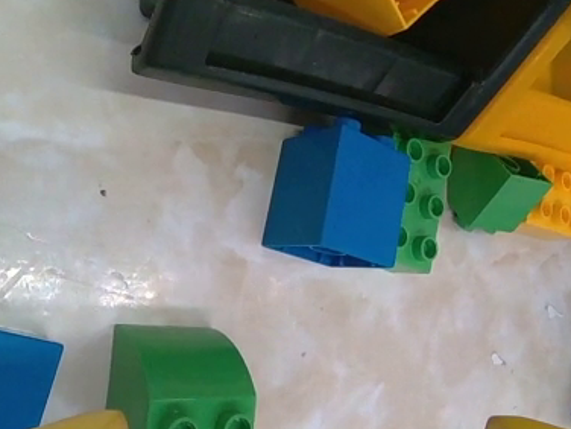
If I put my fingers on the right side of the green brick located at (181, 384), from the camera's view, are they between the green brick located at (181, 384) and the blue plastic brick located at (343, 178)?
yes
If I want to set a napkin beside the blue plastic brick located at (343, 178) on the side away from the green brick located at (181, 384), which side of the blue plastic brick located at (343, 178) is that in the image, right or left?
right
